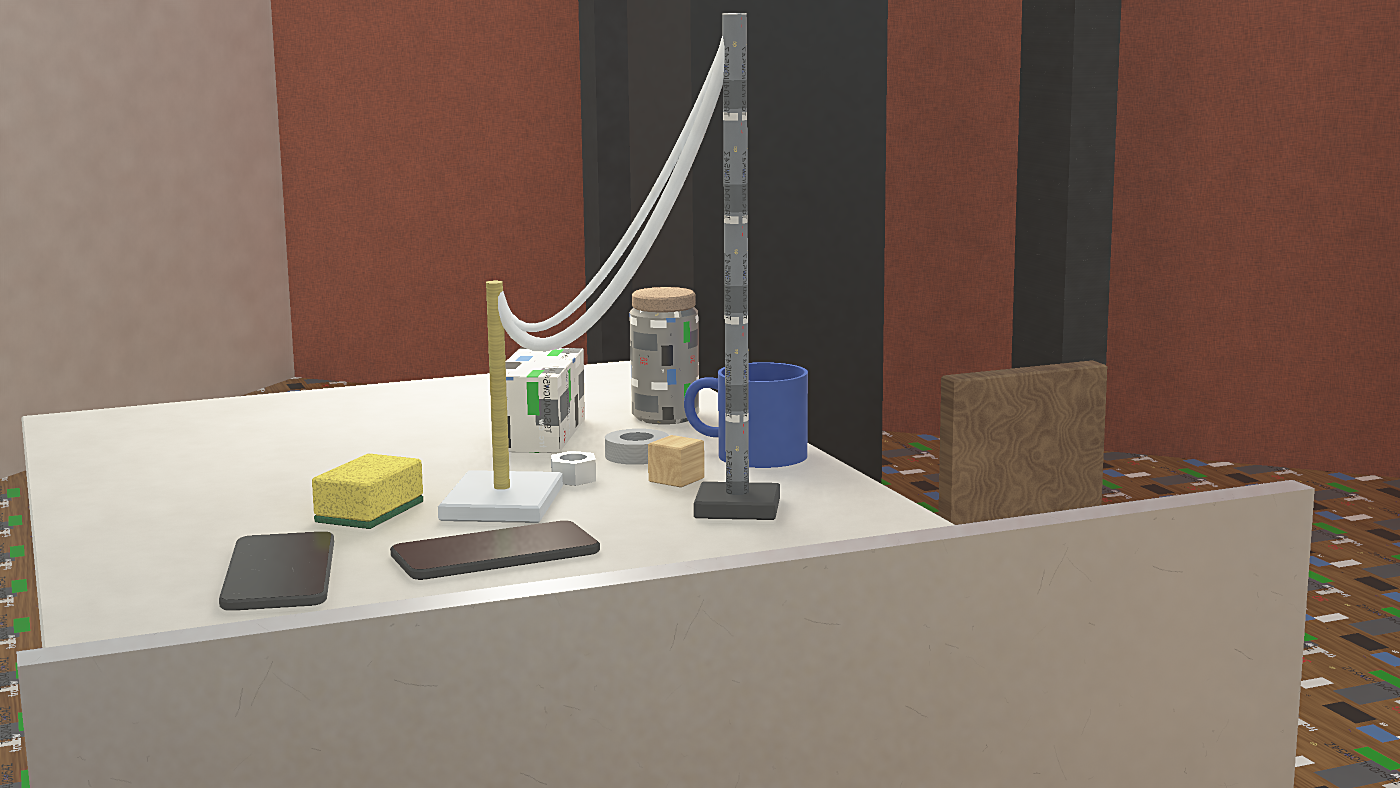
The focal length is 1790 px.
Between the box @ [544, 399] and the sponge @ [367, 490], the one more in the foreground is the sponge.
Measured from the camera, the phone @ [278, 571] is four feet away.
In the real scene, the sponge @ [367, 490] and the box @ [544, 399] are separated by one foot, point to point.
